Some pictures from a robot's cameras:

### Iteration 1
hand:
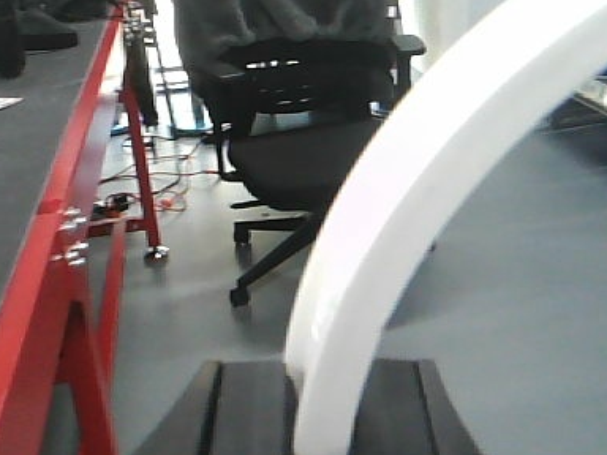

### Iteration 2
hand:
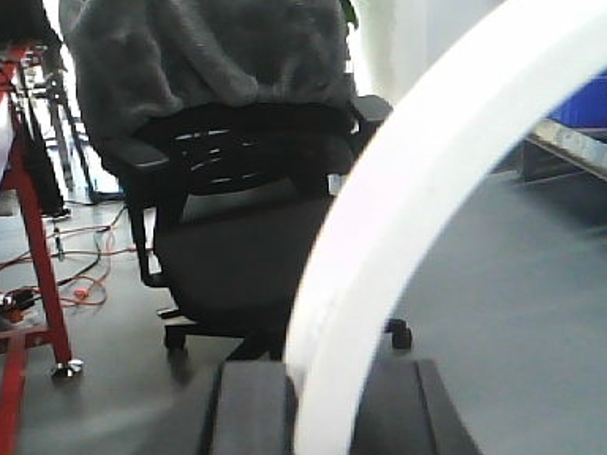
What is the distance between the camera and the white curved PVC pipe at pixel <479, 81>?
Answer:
Depth: 0.08 m.
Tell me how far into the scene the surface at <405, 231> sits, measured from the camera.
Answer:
Depth: 0.08 m.
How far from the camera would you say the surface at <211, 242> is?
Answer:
Somewhere near 1.73 m.
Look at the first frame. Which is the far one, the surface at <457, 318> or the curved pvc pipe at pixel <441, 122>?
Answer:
The surface at <457, 318> lies farther out.
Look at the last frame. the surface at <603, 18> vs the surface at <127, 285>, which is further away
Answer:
It would be the surface at <127, 285>.
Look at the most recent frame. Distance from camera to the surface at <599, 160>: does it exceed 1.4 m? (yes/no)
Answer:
Yes
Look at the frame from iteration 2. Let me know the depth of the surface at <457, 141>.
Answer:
The depth is 0.08 m.
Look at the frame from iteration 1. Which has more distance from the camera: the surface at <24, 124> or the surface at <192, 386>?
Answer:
The surface at <24, 124> is further.
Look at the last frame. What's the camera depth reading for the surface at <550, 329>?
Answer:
Estimated at 2.02 m.
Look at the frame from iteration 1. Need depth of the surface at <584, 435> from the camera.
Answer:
Maybe 1.66 m.
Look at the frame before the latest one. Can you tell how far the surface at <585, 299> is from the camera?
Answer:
The depth is 2.09 m.
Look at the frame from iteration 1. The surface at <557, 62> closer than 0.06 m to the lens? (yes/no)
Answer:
No
